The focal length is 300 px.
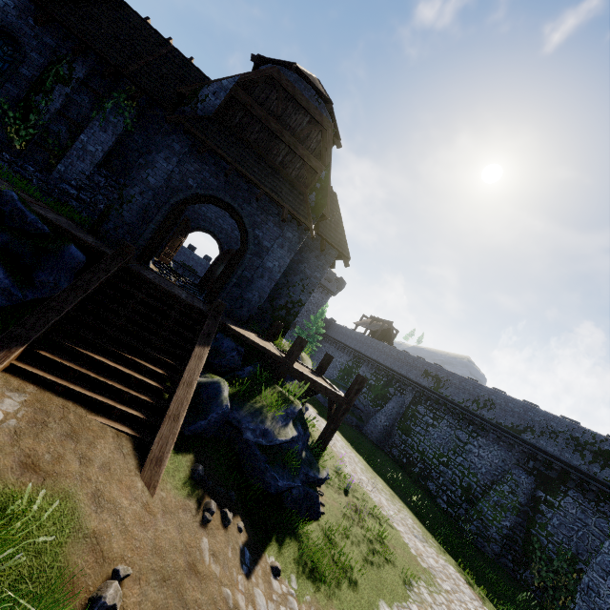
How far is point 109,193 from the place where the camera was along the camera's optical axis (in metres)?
12.7

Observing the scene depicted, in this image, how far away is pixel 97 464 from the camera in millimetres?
4609

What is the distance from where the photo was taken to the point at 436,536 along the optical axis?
16.4 metres

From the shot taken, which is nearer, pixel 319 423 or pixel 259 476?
pixel 259 476

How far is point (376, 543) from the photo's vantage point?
1159cm

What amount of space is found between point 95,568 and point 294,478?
19.6 ft

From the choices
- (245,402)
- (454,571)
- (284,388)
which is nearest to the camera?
(245,402)

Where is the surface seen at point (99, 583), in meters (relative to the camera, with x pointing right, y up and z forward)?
(-2.41, -3.27, 3.57)

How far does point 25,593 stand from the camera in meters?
3.04

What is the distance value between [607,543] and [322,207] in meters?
20.7

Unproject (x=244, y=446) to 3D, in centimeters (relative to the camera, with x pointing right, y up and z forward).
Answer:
(-167, -390, 841)

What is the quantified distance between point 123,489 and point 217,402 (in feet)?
9.30

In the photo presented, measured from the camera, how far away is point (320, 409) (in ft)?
101

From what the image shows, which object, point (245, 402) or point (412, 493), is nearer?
point (245, 402)

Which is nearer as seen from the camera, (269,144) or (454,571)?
(269,144)

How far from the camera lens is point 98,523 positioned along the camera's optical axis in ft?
13.0

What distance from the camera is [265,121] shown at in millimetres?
11734

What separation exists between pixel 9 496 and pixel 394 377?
36202 mm

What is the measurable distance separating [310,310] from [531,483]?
118 feet

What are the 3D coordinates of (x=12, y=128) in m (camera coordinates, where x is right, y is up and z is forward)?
(-10.88, 6.58, 11.36)

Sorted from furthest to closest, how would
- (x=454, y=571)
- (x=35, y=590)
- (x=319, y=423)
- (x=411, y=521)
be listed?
(x=319, y=423) > (x=411, y=521) > (x=454, y=571) > (x=35, y=590)

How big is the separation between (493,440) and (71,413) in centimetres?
2807

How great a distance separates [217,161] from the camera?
11.4m
